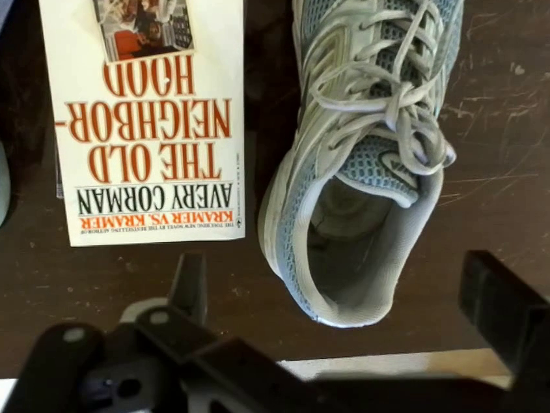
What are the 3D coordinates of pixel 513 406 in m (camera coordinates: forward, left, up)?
(0.078, -0.038, -0.032)

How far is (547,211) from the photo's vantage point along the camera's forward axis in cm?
37.4

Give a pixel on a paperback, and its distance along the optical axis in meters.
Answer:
[146,134], 0.267 meters

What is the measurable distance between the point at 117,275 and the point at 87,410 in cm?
25.0

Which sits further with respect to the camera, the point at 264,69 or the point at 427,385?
the point at 264,69

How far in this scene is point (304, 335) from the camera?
37.3 cm

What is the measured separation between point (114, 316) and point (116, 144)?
0.145 m

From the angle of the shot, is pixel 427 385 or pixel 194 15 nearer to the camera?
pixel 427 385

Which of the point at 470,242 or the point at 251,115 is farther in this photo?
the point at 470,242

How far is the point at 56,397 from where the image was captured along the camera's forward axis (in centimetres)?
8.6

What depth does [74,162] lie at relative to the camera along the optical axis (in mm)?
265

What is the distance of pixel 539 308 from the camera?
129 mm

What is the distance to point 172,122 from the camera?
0.267 m

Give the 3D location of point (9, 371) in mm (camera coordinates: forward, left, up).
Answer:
(351, 202, -125)

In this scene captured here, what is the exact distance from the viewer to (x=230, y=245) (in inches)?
13.52

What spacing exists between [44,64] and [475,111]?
28.7 cm

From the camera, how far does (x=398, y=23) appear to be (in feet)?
0.783

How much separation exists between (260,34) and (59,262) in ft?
0.684
